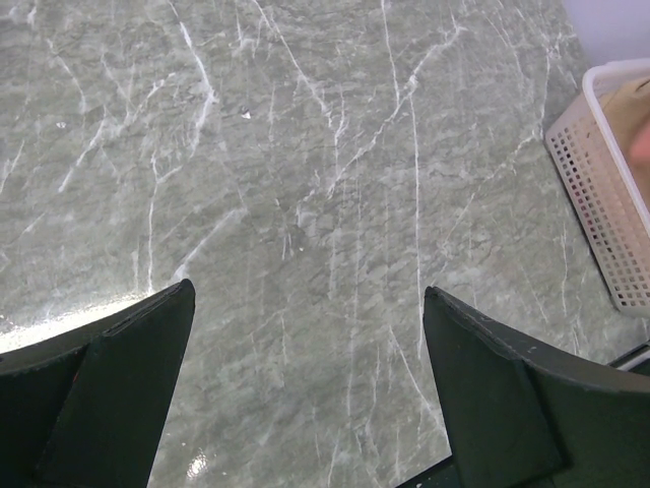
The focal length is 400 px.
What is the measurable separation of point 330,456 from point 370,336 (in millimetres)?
122

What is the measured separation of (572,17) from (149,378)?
855 mm

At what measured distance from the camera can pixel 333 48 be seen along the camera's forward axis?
495 millimetres

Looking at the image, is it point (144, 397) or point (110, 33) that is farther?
point (110, 33)

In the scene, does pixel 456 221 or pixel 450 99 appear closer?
pixel 456 221

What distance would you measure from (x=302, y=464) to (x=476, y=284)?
0.921 ft

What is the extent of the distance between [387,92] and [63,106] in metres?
0.360

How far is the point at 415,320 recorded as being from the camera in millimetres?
440

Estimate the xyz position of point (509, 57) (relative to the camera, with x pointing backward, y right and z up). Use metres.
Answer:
(-0.598, 0.282, 0.287)

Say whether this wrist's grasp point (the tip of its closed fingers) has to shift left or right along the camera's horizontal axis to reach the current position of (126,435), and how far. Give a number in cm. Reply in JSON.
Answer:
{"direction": "left", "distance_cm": 4.4}

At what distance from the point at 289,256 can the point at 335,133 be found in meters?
0.160

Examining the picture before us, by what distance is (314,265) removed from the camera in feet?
1.371

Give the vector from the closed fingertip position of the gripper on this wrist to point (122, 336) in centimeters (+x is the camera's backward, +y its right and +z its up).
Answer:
(5.3, -4.3, -0.4)

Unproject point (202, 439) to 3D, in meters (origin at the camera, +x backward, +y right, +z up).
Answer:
(-0.346, -0.106, -0.169)

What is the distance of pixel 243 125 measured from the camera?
43.0cm

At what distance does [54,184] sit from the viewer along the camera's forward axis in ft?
1.171

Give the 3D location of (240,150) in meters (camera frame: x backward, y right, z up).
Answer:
(-0.422, -0.089, 0.102)

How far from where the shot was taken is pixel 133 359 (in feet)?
0.338

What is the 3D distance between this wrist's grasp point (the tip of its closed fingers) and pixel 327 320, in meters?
0.266

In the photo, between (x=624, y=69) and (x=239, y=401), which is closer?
(x=239, y=401)

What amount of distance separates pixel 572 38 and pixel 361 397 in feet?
2.237

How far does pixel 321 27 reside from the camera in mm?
497

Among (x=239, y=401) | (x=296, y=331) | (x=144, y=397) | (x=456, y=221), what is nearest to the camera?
(x=144, y=397)

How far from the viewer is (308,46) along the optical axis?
0.483 meters

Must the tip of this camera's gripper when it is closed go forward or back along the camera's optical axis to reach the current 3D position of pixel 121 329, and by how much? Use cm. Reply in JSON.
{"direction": "back", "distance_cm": 5.2}

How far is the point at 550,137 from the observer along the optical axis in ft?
1.836

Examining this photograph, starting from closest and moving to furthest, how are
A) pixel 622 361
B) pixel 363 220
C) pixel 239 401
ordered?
pixel 239 401 < pixel 363 220 < pixel 622 361
